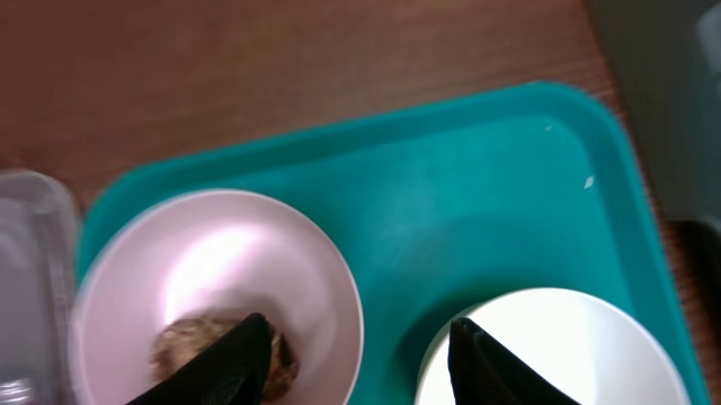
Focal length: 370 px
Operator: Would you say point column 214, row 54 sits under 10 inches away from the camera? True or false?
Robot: true
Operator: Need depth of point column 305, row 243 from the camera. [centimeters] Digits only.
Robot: 17.4
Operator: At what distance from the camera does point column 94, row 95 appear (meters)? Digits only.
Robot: 0.210
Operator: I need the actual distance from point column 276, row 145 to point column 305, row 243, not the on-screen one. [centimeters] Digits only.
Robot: 5.7
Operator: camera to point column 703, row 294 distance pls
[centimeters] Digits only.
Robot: 20.8
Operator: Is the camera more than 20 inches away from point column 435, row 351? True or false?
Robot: false
